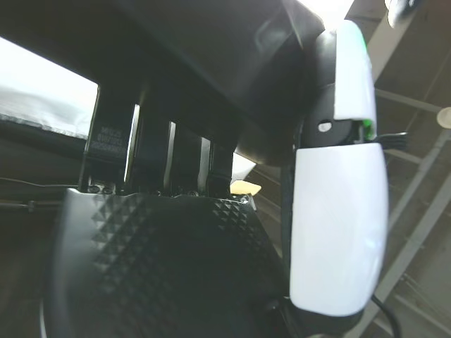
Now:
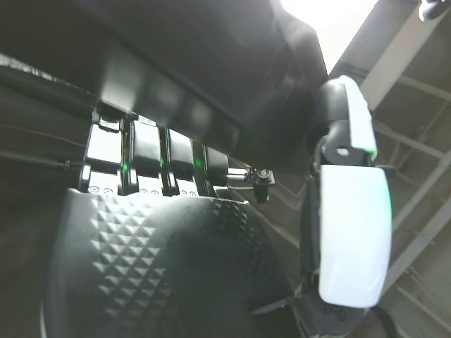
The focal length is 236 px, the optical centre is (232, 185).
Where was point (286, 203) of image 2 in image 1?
[275, 219]
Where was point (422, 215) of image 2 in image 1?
[409, 220]
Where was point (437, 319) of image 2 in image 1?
[437, 324]
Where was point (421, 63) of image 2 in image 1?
[390, 74]
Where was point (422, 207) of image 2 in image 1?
[408, 212]
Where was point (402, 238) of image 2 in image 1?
[393, 245]
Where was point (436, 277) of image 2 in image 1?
[431, 281]
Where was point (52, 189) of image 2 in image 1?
[15, 233]
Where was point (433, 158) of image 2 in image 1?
[412, 164]
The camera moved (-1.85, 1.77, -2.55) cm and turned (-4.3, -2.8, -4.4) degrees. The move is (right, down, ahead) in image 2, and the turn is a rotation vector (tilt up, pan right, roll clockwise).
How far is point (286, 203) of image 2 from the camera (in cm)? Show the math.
Match in image 1: (275, 219)
Lens distortion: small
Corrected for the turn = (275, 219) rotated by (4.3, 2.8, 4.4) degrees = (285, 205)
Disparity in y = 205 - 203 = 2 px, too small to triangulate
Depth by eye: about 191.8 cm
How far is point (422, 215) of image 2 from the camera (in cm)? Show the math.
Match in image 1: (409, 220)
Lens distortion: too large to triangulate
Depth by eye: about 171.7 cm
